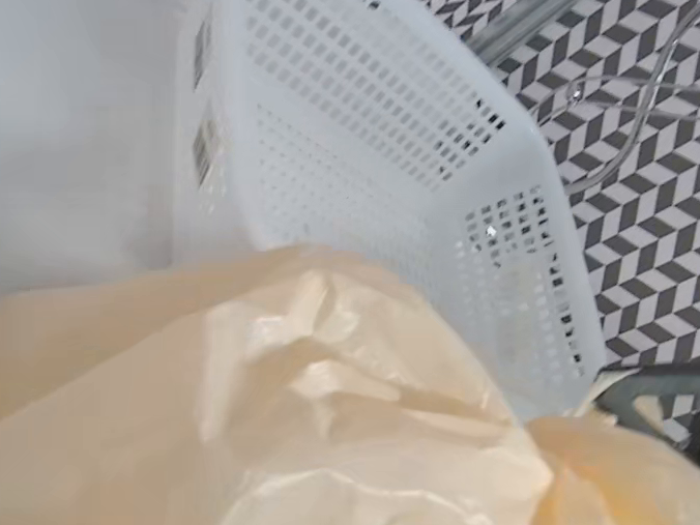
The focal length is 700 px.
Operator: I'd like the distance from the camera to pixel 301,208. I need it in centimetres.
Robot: 50.8 centimetres.
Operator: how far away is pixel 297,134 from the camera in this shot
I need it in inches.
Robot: 21.5 inches.
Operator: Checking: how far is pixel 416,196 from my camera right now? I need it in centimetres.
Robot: 64.0 centimetres.
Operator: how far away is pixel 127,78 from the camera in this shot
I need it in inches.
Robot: 16.9 inches.
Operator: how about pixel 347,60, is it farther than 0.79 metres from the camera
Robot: No.
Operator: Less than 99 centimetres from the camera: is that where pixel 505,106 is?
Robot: Yes.
